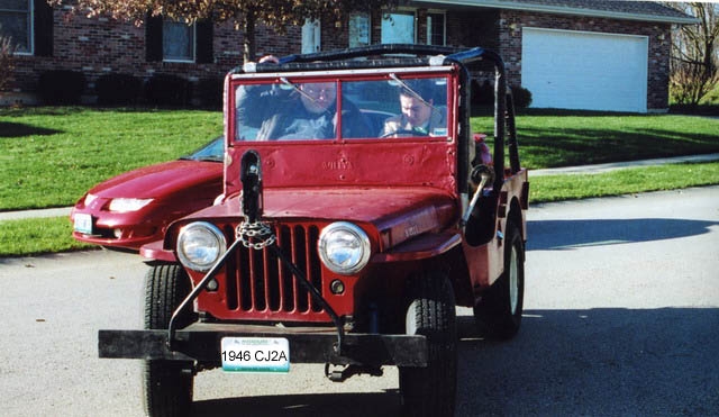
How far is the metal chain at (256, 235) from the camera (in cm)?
480.9
